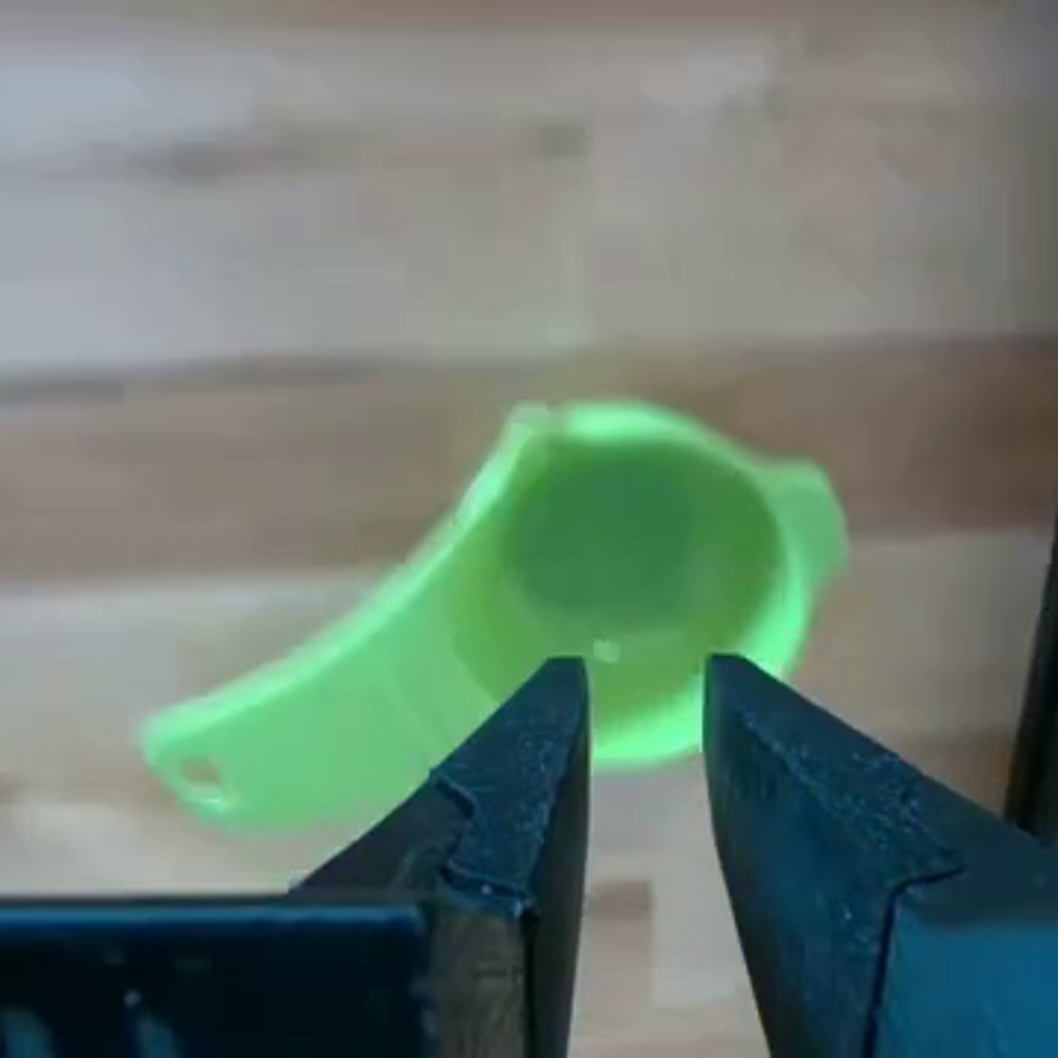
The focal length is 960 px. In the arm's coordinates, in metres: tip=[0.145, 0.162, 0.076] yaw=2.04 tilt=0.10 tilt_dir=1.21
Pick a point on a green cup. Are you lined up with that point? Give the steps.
Green cup: at (636, 553)
Spot straight below the gripper: (597, 475)
Error right in the picture ≈ 0.008 m
Error up in the picture ≈ -0.017 m
Picture right, in the arm's axes = (cos(yaw), sin(yaw)) = (cos(2.04), sin(2.04)) = (-0.452, 0.892)
Picture up, in the arm's axes = (-sin(yaw), cos(yaw)) = (-0.892, -0.452)
Move = error right × picture right + error up × picture up = 0.008 × (-0.452, 0.892) + (-0.017) × (-0.892, -0.452) = (0.012, 0.015) m
Goal = tip + move = (0.145, 0.162) + (0.012, 0.015) = (0.157, 0.177) m
Distance to move = √(0.012² + 0.015²) = 0.019 m
Lined up (within 0.02 m)? 0.019 < 0.02, so yes
